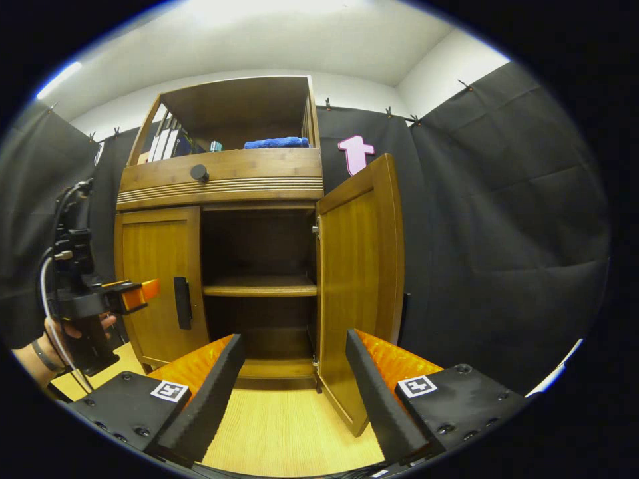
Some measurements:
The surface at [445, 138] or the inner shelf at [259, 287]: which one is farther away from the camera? The surface at [445, 138], it's more distant.
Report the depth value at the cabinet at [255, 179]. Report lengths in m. Close to 0.466 m.
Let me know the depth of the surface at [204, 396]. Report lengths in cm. The camera is 5.7 cm from the surface at [204, 396].
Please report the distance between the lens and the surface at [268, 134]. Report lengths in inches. About 32.4 in from the camera.
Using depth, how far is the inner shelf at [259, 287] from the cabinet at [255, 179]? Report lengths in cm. Roughly 30.0 cm.
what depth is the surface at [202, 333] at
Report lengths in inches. It's about 16.2 in away.
